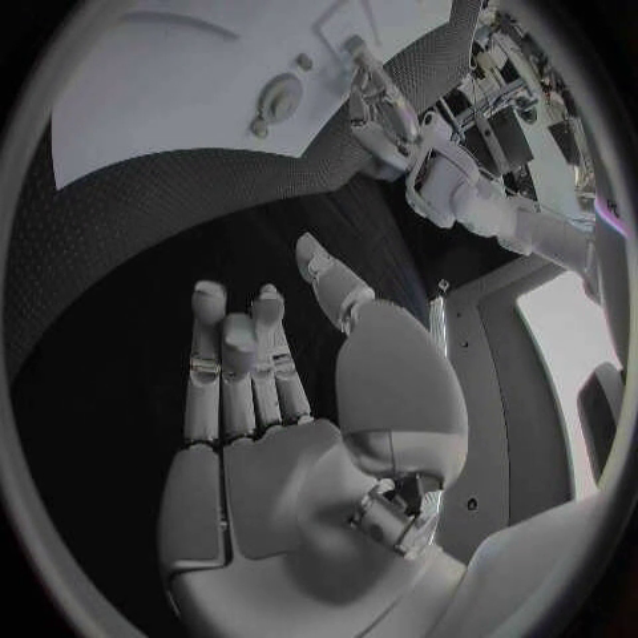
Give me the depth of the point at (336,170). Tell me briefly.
Around 21.5 inches.
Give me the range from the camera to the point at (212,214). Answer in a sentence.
It's roughly 11.0 inches from the lens.
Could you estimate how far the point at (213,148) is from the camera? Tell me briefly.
6.5 inches, roughly.
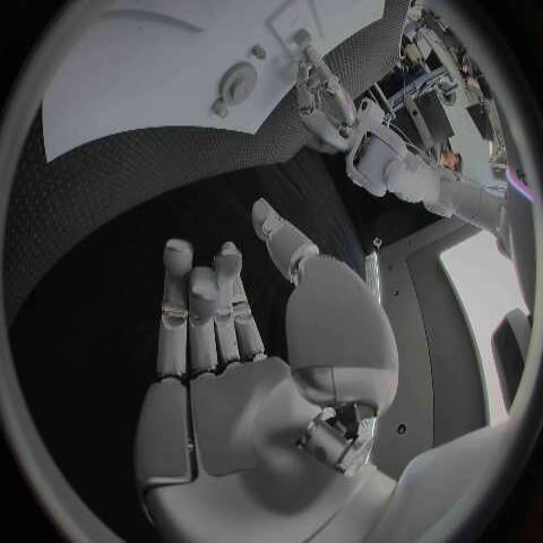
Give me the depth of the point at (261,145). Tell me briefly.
Around 16.4 inches.
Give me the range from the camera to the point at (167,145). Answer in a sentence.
It's roughly 6.9 inches from the lens.
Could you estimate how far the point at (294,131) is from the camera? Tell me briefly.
18.6 inches, roughly.
